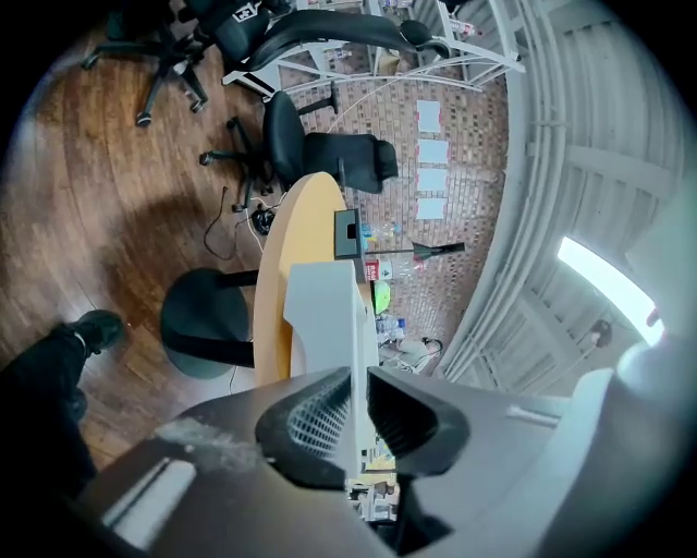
the spot at <485, 398> z distance from camera ... 4.5 cm.
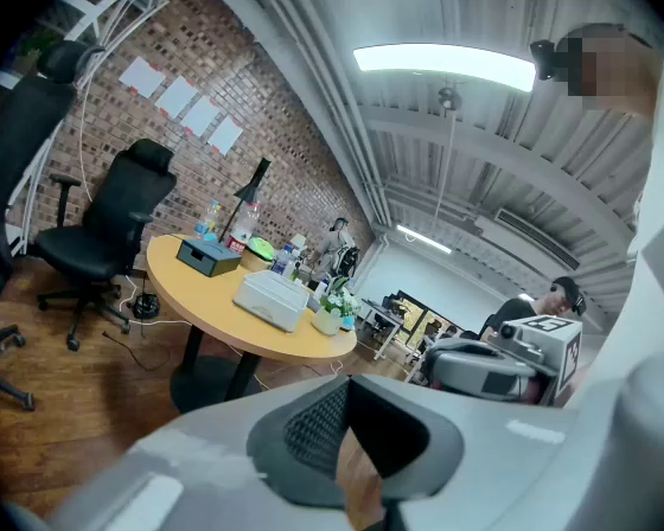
the spot at <380, 397> z distance from camera ... 7.0 cm.
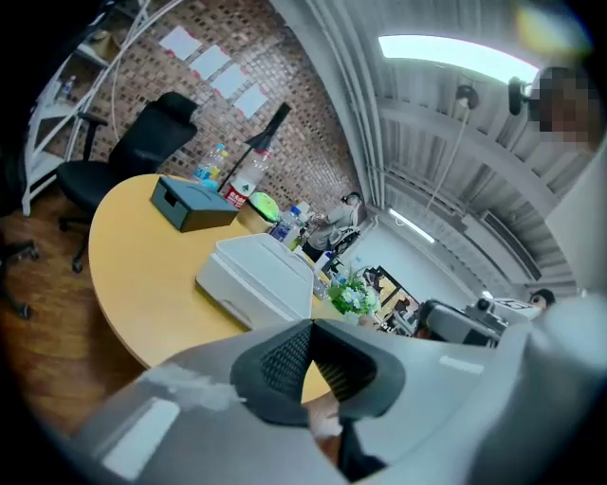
the spot at <252, 339> z distance from camera ... 7.0 cm.
